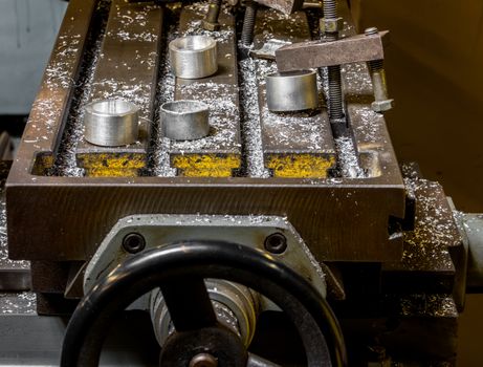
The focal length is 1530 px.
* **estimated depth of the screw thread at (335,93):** 4.6 feet
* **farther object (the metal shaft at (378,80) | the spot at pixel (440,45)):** the spot at pixel (440,45)
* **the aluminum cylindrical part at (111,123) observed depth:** 4.3 feet
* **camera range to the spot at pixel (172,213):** 4.1 feet
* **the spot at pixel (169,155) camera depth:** 4.3 feet
